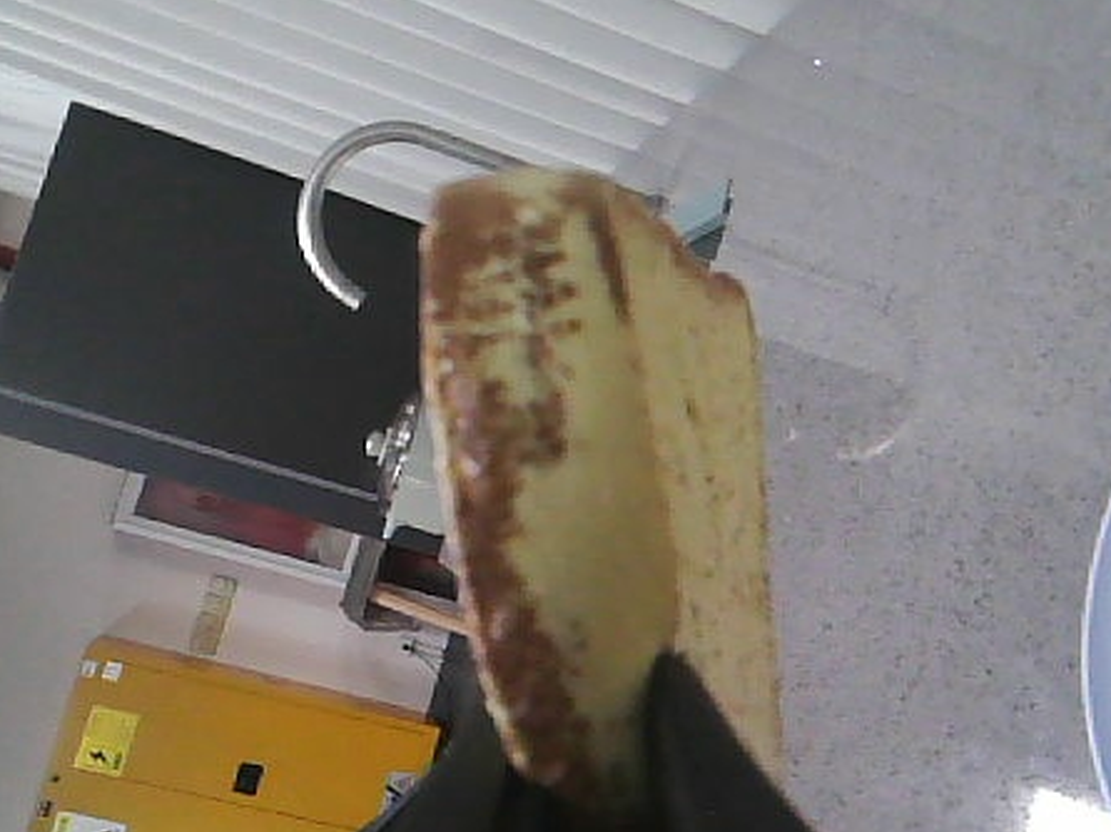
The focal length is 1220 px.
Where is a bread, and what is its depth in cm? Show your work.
Location: (589, 359)
Edges: (578, 176), (619, 800)
Apparent span = √((619 − 578)² + (800 − 176)²) = 625 px
Actual span ≈ 5.4 cm
Distance from the camera = focal length × actual span / apparent span = 1220 × 5.4 / 625 = 10.5 cm
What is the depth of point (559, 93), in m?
1.412
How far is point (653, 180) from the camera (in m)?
1.400
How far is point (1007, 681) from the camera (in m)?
0.507
